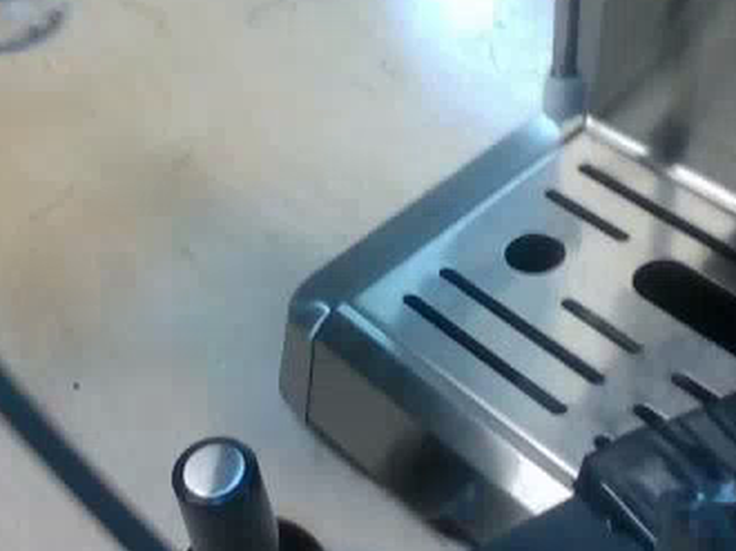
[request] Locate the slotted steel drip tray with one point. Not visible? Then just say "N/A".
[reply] (601,311)
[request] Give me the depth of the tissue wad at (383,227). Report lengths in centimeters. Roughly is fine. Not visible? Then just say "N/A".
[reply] N/A
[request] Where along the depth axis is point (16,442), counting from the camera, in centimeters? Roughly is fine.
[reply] 48
